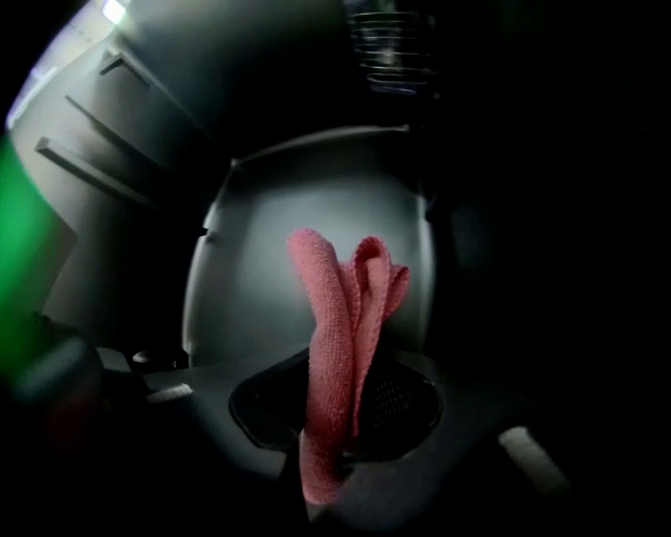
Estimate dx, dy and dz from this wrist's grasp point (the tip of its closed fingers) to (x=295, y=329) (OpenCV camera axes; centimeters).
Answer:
(-3.3, 0.8, 3.3)

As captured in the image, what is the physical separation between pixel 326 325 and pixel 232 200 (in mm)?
242

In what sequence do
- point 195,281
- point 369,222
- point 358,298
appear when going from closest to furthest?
point 358,298
point 369,222
point 195,281

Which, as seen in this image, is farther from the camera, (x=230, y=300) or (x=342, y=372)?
(x=230, y=300)

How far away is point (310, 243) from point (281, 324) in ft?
0.314

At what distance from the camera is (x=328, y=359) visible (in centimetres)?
7.1

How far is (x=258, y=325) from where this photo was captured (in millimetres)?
150

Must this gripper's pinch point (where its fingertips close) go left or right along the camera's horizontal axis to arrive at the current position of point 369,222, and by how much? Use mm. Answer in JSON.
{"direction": "right", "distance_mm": 37}

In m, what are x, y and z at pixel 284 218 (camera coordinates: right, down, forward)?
(-0.062, -0.053, 0.174)

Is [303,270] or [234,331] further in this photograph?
[234,331]

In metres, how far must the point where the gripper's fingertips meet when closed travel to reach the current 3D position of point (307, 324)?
0.038

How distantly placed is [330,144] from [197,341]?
1.075 feet

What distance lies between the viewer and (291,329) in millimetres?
140

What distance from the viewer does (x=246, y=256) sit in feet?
0.575

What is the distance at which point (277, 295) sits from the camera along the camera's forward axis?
0.153 metres

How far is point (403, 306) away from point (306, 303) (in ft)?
0.278

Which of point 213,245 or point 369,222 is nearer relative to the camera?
point 369,222

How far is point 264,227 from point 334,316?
0.153m

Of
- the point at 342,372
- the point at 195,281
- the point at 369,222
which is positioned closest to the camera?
the point at 342,372

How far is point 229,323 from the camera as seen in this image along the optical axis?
15.9cm

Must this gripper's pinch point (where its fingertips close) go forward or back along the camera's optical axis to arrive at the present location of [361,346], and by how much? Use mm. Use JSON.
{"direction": "back", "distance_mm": 25}

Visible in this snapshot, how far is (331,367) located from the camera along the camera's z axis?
6.9 centimetres

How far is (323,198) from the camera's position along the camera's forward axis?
16.7cm

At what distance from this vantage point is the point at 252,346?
0.476ft

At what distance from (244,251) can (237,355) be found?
122mm

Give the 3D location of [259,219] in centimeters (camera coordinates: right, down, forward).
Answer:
(-9.9, -5.7, 18.5)

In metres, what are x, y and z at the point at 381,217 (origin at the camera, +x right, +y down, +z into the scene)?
(0.041, -0.044, 0.144)
